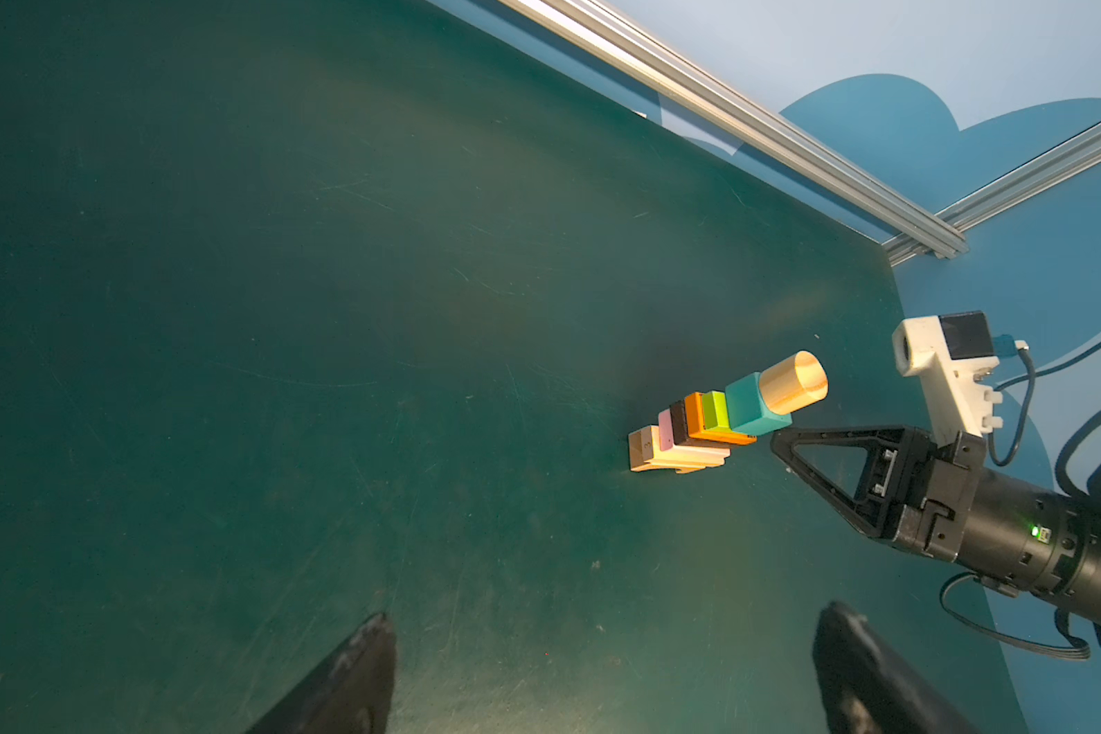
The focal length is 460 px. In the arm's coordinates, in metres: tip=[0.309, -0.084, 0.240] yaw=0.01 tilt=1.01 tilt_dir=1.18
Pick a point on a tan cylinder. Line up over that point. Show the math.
Tan cylinder: pixel (792, 383)
Spot straight below the gripper: (390, 602)
Gap right in the image: about 0.179 m
Gap up in the image: about 0.110 m
Image right, in the arm's axes = (cos(yaw), sin(yaw)) = (cos(0.01), sin(0.01)) = (1.000, 0.010)
Image up, in the arm's axes = (-sin(yaw), cos(yaw)) = (-0.010, 1.000)
Move = gap right * image right + gap up * image up = 0.179 * (1.000, 0.010) + 0.110 * (-0.010, 1.000) = (0.178, 0.112) m
Goal = tip + move = (0.309, -0.084) + (0.178, 0.112) = (0.487, 0.028) m
Length of the move = sqrt(0.178^2 + 0.112^2) = 0.210 m
Lined up to begin with (within 0.02 m)? 0.210 >= 0.02, so no
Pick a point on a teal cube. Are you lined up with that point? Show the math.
Teal cube: pixel (755, 420)
Spot straight below the gripper: (390, 602)
Gap right in the image: about 0.185 m
Gap up in the image: about 0.098 m
Image right, in the arm's axes = (cos(yaw), sin(yaw)) = (cos(0.01), sin(0.01)) = (1.000, 0.010)
Image up, in the arm's axes = (-sin(yaw), cos(yaw)) = (-0.010, 1.000)
Move = gap right * image right + gap up * image up = 0.185 * (1.000, 0.010) + 0.098 * (-0.010, 1.000) = (0.184, 0.100) m
Goal = tip + move = (0.309, -0.084) + (0.184, 0.100) = (0.493, 0.016) m
Length of the move = sqrt(0.184^2 + 0.100^2) = 0.209 m
Lined up (within 0.02 m)? 0.209 >= 0.02, so no
